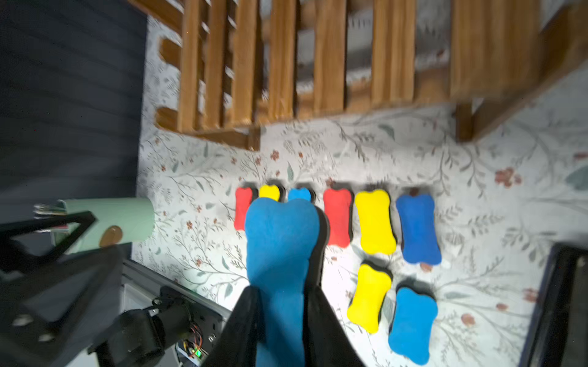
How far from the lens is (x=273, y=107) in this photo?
0.560 ft

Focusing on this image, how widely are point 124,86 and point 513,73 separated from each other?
2.489 feet

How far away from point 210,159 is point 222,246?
16.8 cm

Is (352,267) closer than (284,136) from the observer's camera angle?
Yes

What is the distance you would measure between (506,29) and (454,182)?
164 mm

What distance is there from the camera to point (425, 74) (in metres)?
0.124

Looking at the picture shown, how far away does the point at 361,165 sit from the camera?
27.9 cm

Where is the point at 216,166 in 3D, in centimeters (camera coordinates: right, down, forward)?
(-13.9, -2.6, 42.4)

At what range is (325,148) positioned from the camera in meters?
0.307

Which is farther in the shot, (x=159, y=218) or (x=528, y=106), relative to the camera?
(x=159, y=218)

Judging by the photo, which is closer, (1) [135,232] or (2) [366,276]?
(2) [366,276]

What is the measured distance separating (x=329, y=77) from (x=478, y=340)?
28.7cm

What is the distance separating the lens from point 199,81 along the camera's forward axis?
229mm

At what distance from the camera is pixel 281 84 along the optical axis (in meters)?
0.168

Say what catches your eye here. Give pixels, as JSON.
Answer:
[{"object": "blue eraser", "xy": [282, 242]}]

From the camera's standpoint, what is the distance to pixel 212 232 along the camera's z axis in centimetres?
42.1

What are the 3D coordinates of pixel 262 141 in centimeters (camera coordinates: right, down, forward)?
(-3.9, -6.3, 36.6)

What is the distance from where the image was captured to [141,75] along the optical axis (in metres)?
0.607
